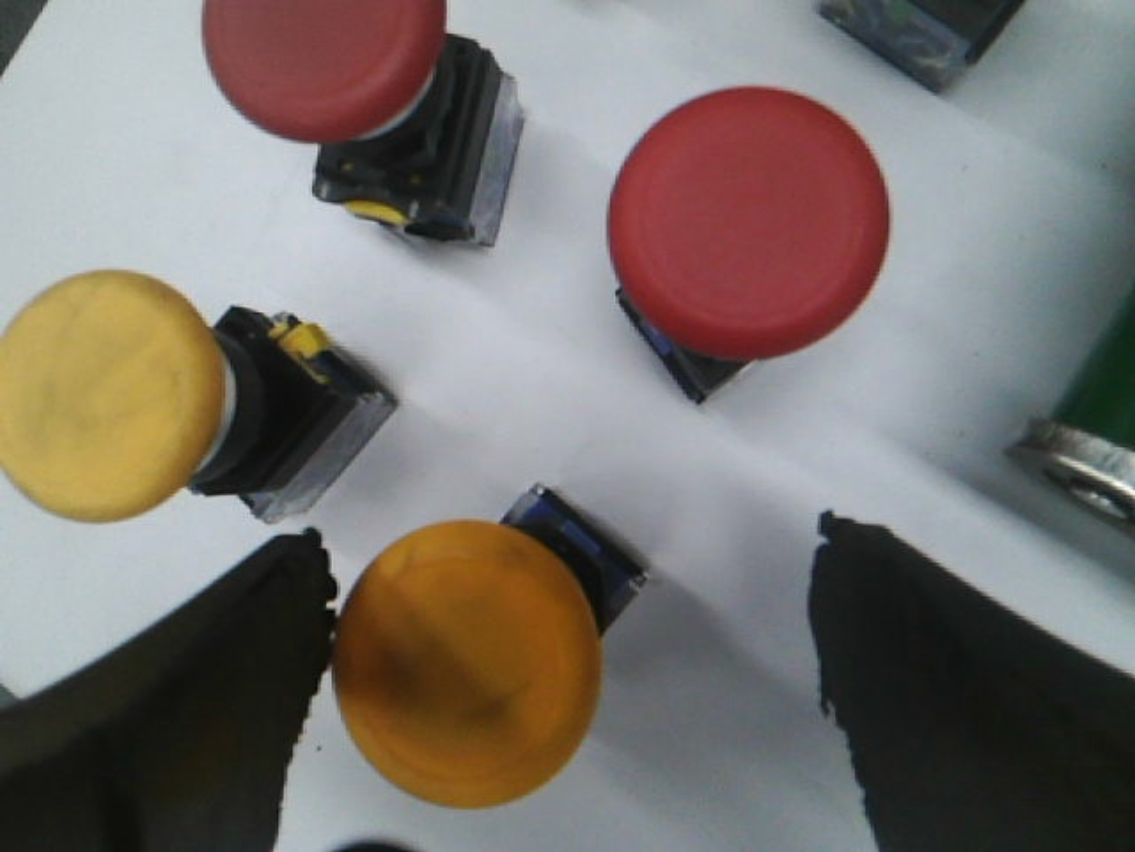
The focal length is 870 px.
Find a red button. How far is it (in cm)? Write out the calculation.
Position in the image: (751, 217)
Endpoints: (650, 321), (846, 125)
Span in pixels = √((846 − 650)² + (321 − 125)²) = 277 px
Real span ≈ 3.7 cm
Depth = focal length × real span / span in pixels = 870 × 3.7 / 277 = 11.6 cm
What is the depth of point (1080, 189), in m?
0.183
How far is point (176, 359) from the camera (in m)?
0.129
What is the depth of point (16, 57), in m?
0.224
